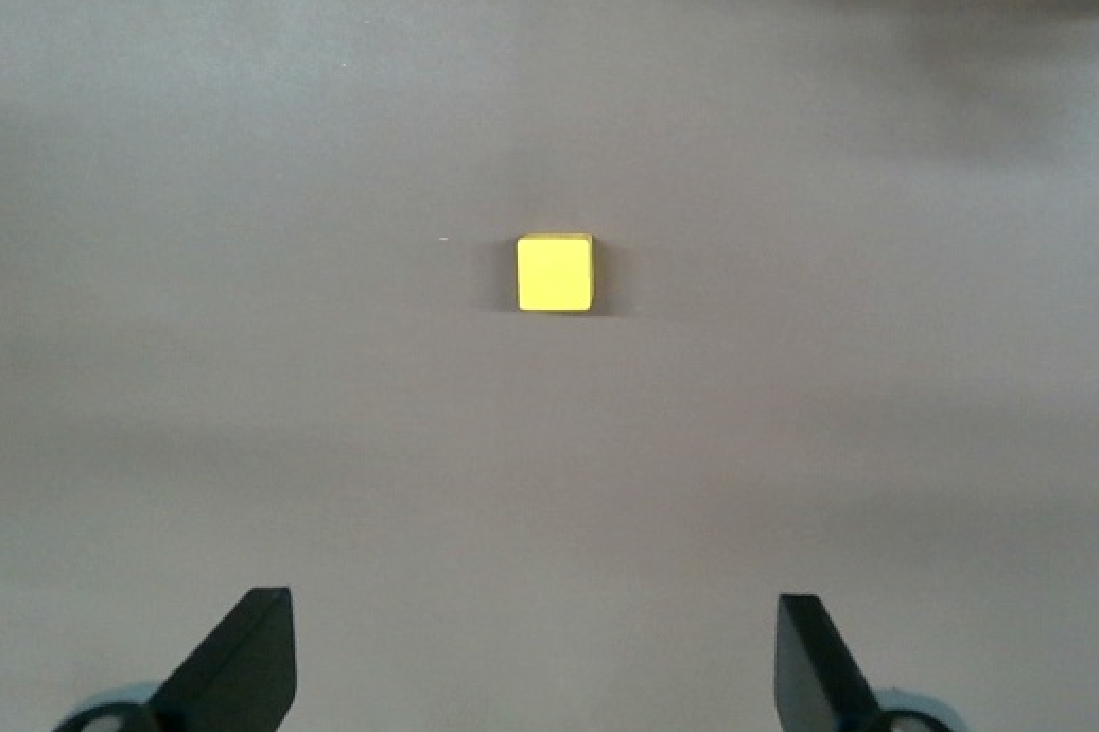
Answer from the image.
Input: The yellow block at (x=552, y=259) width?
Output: 2.0 in
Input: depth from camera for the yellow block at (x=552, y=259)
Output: 22.2 in
